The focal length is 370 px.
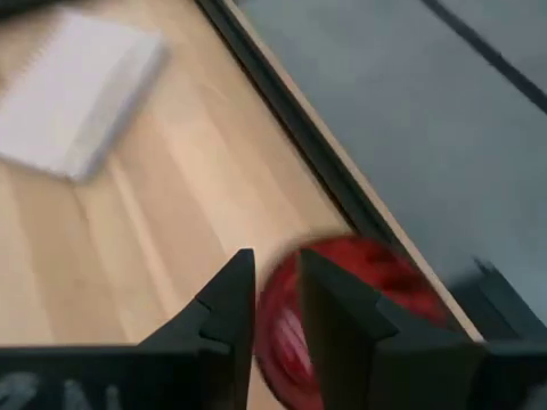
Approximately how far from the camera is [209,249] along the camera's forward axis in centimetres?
29.4

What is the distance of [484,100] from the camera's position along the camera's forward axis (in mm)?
1481

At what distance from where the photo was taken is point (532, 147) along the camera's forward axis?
139.6cm

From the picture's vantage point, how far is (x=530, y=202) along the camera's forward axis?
4.273 feet

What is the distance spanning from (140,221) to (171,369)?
0.29 meters

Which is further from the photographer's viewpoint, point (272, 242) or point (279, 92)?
point (279, 92)

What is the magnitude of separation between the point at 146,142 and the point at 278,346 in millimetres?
238

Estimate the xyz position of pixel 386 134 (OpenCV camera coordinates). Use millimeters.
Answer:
(417, -261, 1406)

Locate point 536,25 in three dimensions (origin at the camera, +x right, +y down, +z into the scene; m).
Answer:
(1.123, -0.771, 1.665)

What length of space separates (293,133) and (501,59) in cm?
163.6

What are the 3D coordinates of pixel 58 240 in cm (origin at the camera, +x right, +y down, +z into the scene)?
(-17.7, 2.9, 29.1)

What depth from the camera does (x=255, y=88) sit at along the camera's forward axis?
36.4 centimetres

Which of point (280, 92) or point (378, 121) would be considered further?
point (378, 121)

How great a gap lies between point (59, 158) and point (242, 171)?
6.33 inches

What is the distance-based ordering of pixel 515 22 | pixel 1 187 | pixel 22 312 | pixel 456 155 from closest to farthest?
pixel 22 312 → pixel 1 187 → pixel 456 155 → pixel 515 22

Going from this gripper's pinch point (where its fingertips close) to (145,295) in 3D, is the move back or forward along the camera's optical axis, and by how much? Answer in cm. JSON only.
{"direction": "forward", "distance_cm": 16.7}

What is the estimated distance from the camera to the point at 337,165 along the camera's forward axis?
316 millimetres

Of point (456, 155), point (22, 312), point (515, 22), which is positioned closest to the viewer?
point (22, 312)

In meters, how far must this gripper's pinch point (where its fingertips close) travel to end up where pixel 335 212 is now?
0.21

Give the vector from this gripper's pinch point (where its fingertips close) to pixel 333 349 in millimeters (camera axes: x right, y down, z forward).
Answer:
(11, 12, -31)

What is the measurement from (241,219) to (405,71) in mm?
1455

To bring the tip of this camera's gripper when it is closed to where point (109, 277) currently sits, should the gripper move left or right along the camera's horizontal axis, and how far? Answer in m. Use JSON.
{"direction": "left", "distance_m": 0.130}

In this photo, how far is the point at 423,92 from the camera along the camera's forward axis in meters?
1.49

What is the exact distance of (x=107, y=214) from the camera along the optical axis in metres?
0.30

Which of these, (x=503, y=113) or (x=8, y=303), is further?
(x=503, y=113)

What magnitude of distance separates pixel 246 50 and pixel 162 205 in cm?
18.2

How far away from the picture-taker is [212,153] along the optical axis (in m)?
0.33
